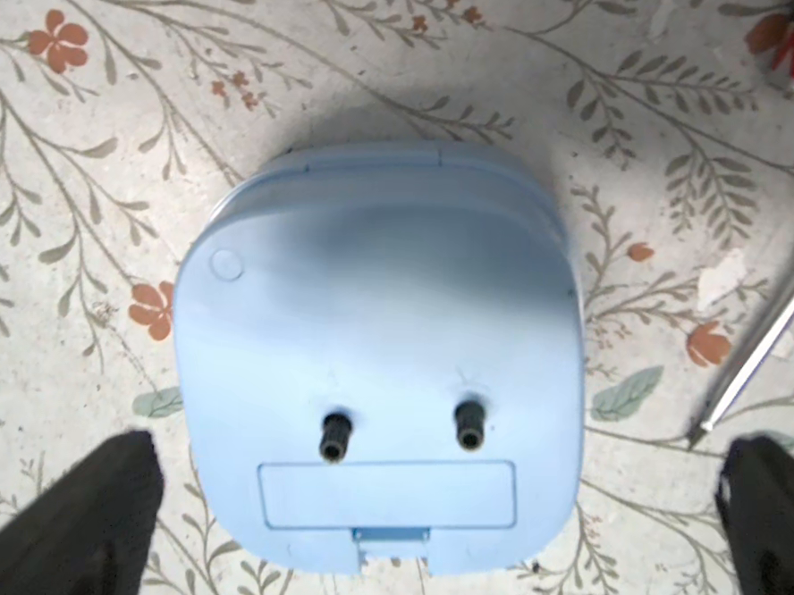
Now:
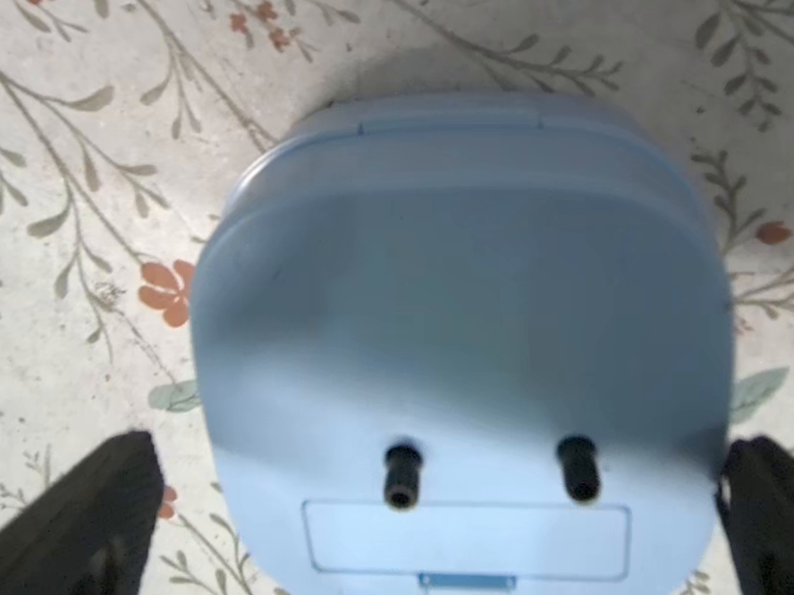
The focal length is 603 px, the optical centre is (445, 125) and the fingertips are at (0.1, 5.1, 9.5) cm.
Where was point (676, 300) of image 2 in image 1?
[538, 292]
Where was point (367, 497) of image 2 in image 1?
[310, 458]
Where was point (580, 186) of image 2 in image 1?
[459, 206]
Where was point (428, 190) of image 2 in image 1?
[351, 210]
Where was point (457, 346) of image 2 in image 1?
[375, 330]
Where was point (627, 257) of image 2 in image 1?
[496, 259]
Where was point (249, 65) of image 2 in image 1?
[226, 121]
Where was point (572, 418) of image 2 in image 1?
[466, 389]
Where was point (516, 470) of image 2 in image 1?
[425, 432]
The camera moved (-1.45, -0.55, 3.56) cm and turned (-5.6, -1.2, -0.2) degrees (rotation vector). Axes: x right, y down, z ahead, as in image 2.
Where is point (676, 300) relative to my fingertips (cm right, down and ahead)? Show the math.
Same point in image 1: (538, 292)
Lens distortion: small
Without the rotation = (538, 292) rotated by (5.6, 1.2, 0.2) degrees = (548, 231)
Parallax in x = 548 - 676 = -128 px
Pixels from centre = 548 - 445 = 103 px
Depth = (focal length × move right - pixels from centre × move ahead) / parallax = (603 × (-1.45) - 103 × 3.56) / (-128) = (-874.35 - 366.68) / (-128) = -1241.03 / (-128) = 9.7 cm
Right of the camera ≈ 3.7 cm
Down from the camera ≈ 2.6 cm
From the fingertips = (right, down, depth) - fingertips = (3.7, 2.6, 9.7) - (0.1, 5.1, 9.5) = (3.6, -2.5, 0.2) cm
Between the fingers? no
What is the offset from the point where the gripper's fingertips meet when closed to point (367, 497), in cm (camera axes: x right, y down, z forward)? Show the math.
Same point in image 1: (310, 458)
Lens distortion: small
Without the rotation = (310, 458) rotated by (5.6, 1.2, 0.2) degrees = (328, 383)
Parallax in y = 383 - 497 = -114 px
Pixels from centre = 383 - 125 = 258 px
Depth = (focal length × move down - pixels from centre × move ahead) / parallax = (603 × (-0.55) - 258 × 3.56) / (-114) = (-331.65 - 918.48) / (-114) = -1250.13 / (-114) = 11.0 cm
Right of the camera ≈ -1.4 cm
Down from the camera ≈ 6.4 cm
From the fingertips = (right, down, depth) - fingertips = (-1.4, 6.4, 11.0) - (0.1, 5.1, 9.5) = (-1.5, 1.3, 1.5) cm
Between the fingers? no
